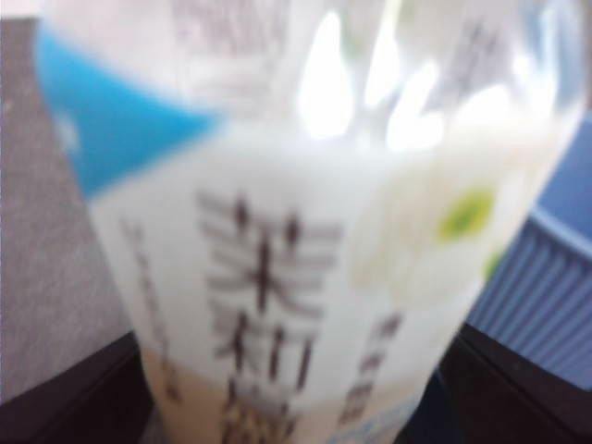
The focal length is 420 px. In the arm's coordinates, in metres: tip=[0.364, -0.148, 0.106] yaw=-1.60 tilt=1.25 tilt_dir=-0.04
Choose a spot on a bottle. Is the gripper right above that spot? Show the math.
Bottle: pixel (305, 232)
Going straight down, the gripper lands at: (306, 323)
Gap right in the picture ≈ -0.001 m
Gap up in the picture ≈ 0.002 m
Picture right, in the arm's axes = (cos(yaw), sin(yaw)) = (cos(-1.60), sin(-1.60)) = (-0.029, -1.000)
Picture up, in the arm's axes = (-sin(yaw), cos(yaw)) = (1.000, -0.029)
Move = gap right * picture right + gap up * picture up = -0.001 * (-0.029, -1.000) + 0.002 * (1.000, -0.029) = (0.002, 0.001) m
Target = tip + move = (0.364, -0.148) + (0.002, 0.001) = (0.366, -0.147) m
Length of the move = sqrt(0.002^2 + 0.001^2) = 0.002 m
Lined up (within 0.02 m)? 0.002 < 0.02, so yes
